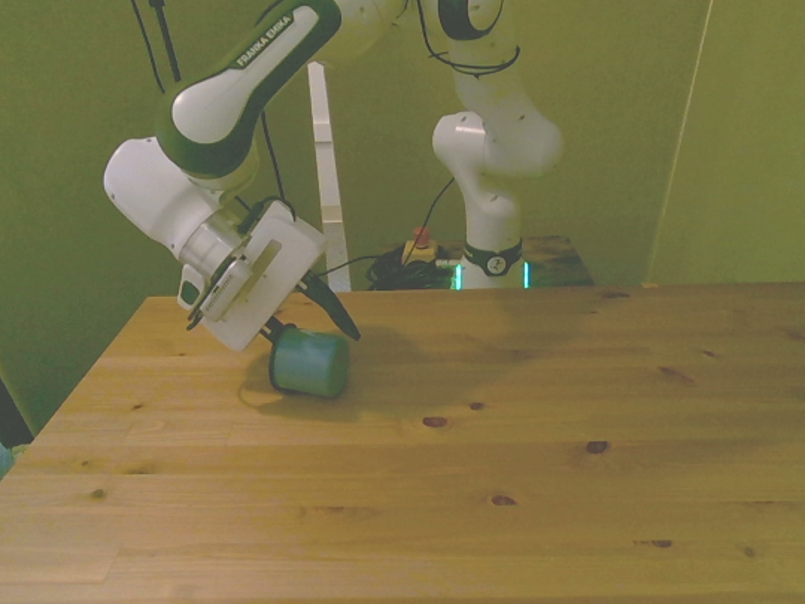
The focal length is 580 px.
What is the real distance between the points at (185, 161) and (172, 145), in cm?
2.0
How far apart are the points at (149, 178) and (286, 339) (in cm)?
24.5
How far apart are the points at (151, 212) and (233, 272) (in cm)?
11.0
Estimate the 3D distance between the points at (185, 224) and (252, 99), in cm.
16.2
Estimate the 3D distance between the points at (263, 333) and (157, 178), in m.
0.22
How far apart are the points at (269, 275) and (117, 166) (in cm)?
20.5
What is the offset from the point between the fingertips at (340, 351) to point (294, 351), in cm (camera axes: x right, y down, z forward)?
-5.9, 0.0, 0.3
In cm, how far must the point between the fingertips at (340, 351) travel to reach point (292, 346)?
6.1
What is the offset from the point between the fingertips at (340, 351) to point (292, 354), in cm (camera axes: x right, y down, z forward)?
-6.2, 0.4, 0.5
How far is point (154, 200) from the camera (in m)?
0.66
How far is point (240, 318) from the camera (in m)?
0.73
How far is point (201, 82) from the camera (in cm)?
59.7
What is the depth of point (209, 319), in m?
0.74
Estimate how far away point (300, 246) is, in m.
0.67
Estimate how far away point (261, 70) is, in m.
0.62
